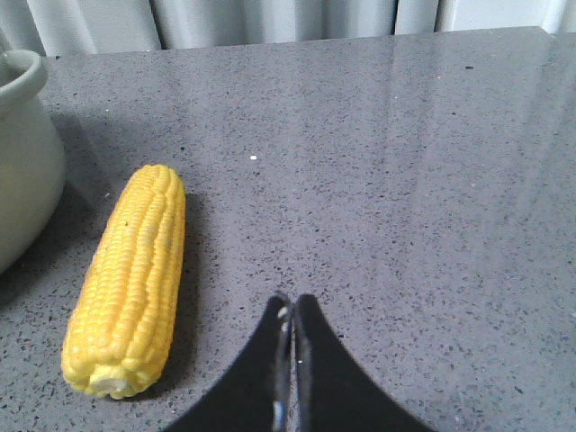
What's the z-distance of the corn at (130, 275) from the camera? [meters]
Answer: 0.225 m
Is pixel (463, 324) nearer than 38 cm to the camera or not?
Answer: Yes
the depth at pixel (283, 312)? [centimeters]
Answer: 10.2 cm
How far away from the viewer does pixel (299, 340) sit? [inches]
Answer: 3.6 in
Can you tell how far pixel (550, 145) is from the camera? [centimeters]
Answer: 37.1 cm
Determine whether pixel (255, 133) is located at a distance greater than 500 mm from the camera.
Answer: No
